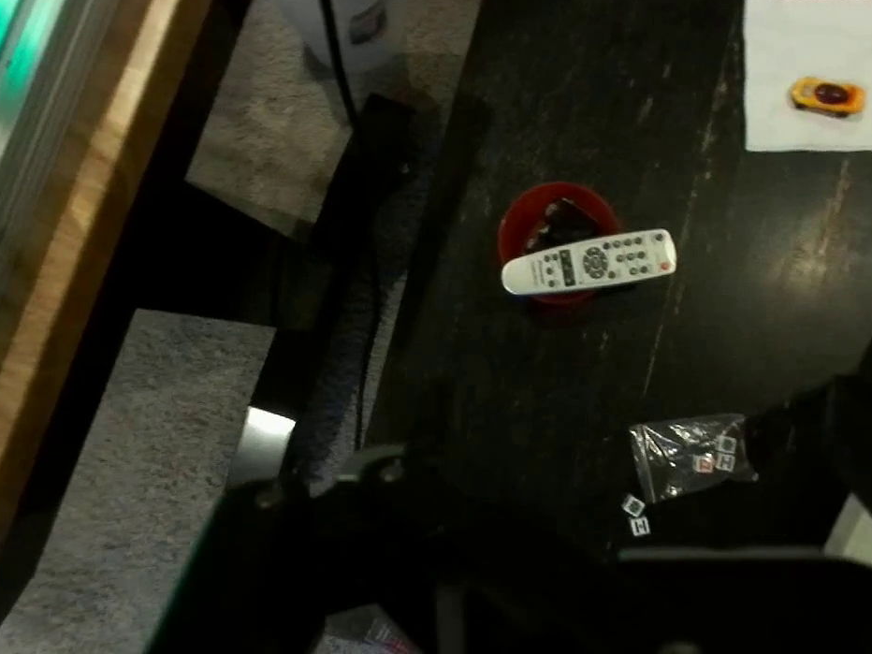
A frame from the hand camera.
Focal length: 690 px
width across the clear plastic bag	0.07 meters
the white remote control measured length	0.16 meters
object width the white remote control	0.04 meters
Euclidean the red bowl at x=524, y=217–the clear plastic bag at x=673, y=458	0.29 meters
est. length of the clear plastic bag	0.11 meters
